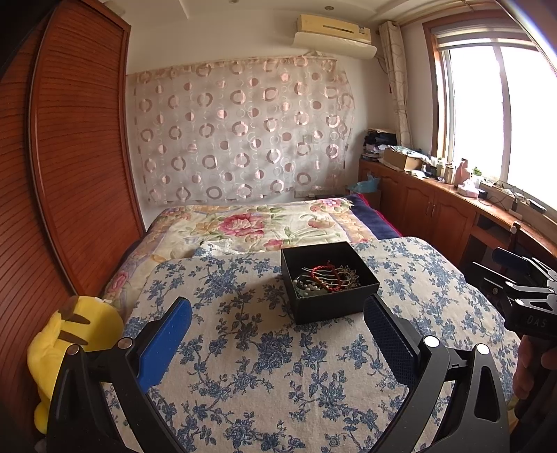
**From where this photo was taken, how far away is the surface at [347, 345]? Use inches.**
Maybe 10.2 inches.

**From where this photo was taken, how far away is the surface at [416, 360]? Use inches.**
Maybe 2.1 inches.

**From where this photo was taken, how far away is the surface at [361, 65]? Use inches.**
Maybe 66.2 inches.

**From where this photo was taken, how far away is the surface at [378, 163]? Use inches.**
Maybe 75.2 inches.

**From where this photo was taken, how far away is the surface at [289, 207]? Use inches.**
Maybe 57.2 inches.

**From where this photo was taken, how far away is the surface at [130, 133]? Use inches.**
Maybe 63.9 inches.

